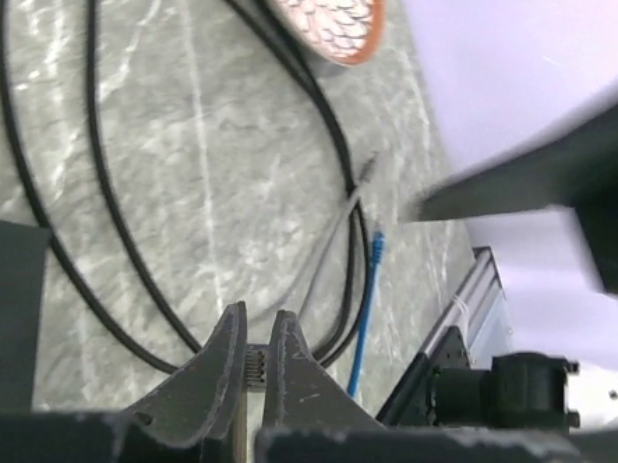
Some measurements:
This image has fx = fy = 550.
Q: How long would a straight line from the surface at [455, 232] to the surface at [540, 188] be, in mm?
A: It comes to 563 millimeters.
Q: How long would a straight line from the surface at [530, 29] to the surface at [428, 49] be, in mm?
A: It comes to 123 millimeters.
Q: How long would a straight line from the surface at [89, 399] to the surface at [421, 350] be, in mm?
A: It comes to 403 millimeters.
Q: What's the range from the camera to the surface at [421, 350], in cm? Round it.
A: Somewhere near 61 centimeters.
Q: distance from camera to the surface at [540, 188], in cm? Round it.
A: The depth is 19 centimeters.
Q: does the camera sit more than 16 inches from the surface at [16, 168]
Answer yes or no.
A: no
